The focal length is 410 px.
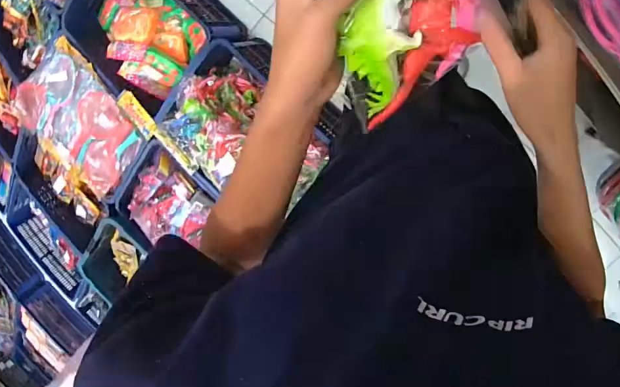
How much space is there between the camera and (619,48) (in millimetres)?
504

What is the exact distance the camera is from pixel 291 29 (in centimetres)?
25.2

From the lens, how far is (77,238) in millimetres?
1806

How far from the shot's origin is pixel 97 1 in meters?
1.270

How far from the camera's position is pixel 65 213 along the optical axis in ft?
5.766

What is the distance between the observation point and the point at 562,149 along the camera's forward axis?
0.268 m

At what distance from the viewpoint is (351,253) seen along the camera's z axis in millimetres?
312
